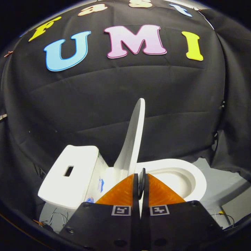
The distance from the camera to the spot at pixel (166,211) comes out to 5.4 centimeters.
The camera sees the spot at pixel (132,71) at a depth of 60.3 centimeters.
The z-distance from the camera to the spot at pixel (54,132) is 70.1 centimeters.
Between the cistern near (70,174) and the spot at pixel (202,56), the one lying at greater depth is the spot at pixel (202,56).
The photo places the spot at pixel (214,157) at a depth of 87.6 centimeters.
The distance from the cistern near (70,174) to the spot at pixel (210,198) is 100.1 centimeters.
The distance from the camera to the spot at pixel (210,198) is 53.3 centimeters.
